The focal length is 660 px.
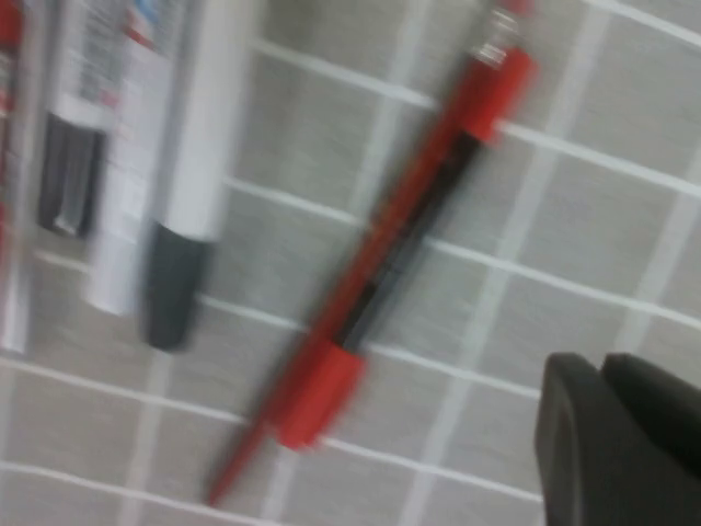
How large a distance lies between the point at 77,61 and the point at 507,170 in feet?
0.423

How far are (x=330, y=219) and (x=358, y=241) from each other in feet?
0.038

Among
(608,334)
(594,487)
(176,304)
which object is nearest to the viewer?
(594,487)

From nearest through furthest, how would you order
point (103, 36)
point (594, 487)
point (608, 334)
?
point (594, 487) → point (103, 36) → point (608, 334)

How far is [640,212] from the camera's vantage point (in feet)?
0.691

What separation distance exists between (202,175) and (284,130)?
29mm

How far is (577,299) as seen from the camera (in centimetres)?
22.0

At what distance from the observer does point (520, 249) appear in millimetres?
214

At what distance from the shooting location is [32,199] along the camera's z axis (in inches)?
7.96

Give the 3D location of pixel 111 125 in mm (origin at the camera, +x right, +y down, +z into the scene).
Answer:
(-65, -41, 188)

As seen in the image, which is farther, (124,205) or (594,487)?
(124,205)

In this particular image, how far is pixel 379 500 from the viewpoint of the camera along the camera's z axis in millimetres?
246

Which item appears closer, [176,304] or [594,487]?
[594,487]

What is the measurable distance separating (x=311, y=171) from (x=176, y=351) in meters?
0.071

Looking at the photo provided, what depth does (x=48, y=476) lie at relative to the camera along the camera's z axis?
24.1 centimetres

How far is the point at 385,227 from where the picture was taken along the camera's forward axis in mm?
207

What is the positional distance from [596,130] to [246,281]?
0.118 m

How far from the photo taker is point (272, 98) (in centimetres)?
19.7

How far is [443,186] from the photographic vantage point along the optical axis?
20.1 centimetres

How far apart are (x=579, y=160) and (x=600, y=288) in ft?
0.144

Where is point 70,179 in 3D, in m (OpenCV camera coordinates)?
(-0.079, -0.027, 0.194)

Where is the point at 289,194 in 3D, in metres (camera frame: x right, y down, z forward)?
(-0.016, -0.024, 0.207)

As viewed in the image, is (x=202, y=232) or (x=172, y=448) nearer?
(x=202, y=232)
